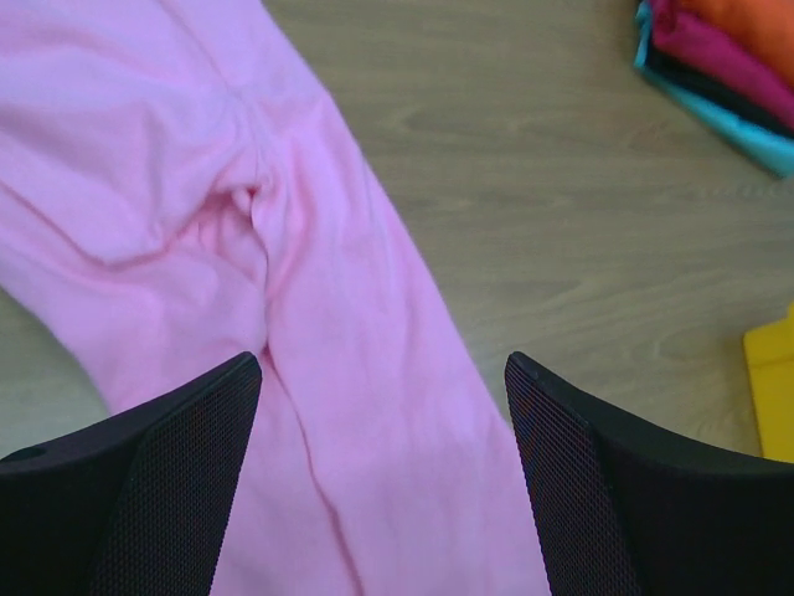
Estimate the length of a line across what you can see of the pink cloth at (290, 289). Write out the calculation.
Actual size ≈ 19.8 cm
Endpoints: (103, 395), (402, 227)
Size in pixels = √((402 − 103)² + (395 − 227)²) = 343 px
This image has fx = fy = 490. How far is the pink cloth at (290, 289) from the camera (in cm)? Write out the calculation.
Distance = focal length × actual size / size in pixels = 490 × 19.8 / 343 = 28.3 cm
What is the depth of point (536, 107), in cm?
42.7
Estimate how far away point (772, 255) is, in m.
0.48
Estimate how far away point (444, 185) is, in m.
0.36
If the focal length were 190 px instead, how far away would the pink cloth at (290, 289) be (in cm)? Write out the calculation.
Distance = focal length × actual size / size in pixels = 190 × 19.8 / 343 = 11.0 cm
